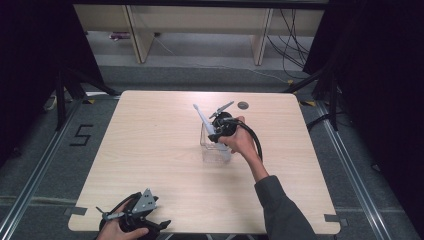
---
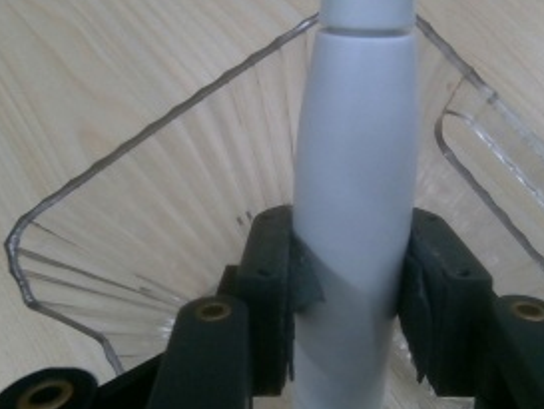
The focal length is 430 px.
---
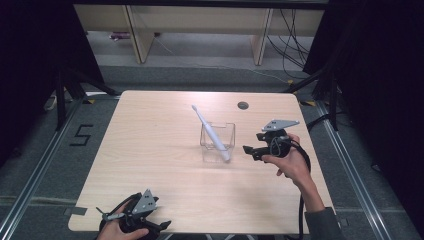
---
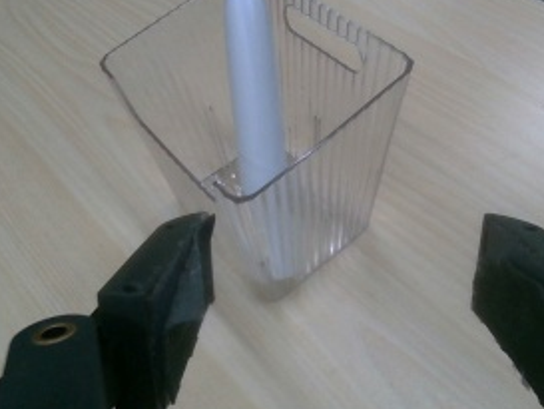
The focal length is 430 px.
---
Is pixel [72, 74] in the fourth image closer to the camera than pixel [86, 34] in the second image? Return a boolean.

False

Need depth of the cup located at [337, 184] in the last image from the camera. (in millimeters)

Approximately 186 mm.

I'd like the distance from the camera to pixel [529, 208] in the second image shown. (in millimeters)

Approximately 184 mm.

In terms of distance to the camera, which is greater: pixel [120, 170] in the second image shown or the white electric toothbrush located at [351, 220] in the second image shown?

Pixel [120, 170] in the second image shown.

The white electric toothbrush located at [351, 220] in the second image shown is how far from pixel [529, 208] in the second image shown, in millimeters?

Approximately 143 mm.

